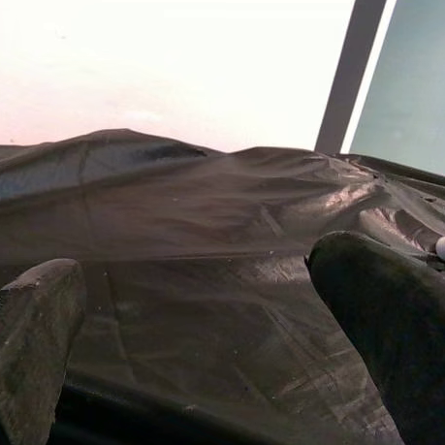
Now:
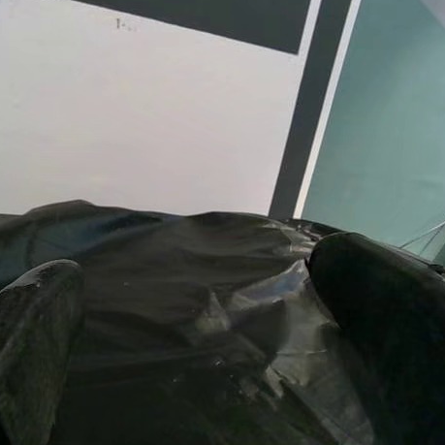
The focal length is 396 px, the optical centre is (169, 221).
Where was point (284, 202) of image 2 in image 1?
[330, 142]
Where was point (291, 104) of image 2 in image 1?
[341, 35]
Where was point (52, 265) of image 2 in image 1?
on the gripper
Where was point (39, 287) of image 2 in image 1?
on the gripper
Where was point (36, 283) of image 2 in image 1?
on the gripper
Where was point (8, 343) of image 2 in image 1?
on the gripper
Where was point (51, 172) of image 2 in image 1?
[98, 103]
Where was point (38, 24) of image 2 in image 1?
out of view
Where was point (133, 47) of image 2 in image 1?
out of view
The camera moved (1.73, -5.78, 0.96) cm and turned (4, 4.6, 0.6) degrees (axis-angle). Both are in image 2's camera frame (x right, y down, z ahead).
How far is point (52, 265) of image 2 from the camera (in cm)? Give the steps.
Match in image 1: it moves with the camera, so can't triangulate
Estimated depth ≈ 9.0 cm
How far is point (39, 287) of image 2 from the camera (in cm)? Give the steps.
Match in image 1: it moves with the camera, so can't triangulate
Estimated depth ≈ 7.8 cm
